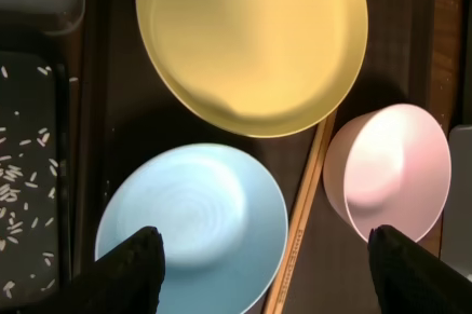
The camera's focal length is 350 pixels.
[INFO] the blue bowl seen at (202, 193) sideways correction: left: 4.5 cm
[INFO] the brown serving tray seen at (137, 123) left/right of gripper: left
[INFO] the blue bowl ahead of fingertips along the gripper's axis: 13.8 cm
[INFO] left-right and up-down from the tool axis to the yellow plate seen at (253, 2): left: 0.8 cm, up: 3.5 cm
[INFO] forward distance from the jaw tips along the approach axis to the yellow plate: 21.3 cm
